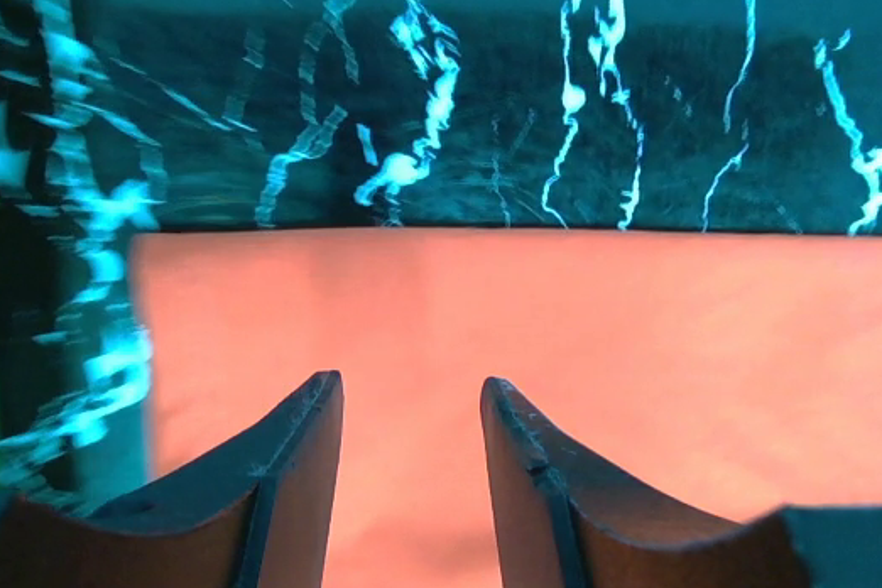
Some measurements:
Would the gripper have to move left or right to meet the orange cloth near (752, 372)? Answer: right
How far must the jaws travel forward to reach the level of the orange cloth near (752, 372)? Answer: 4.9 centimeters
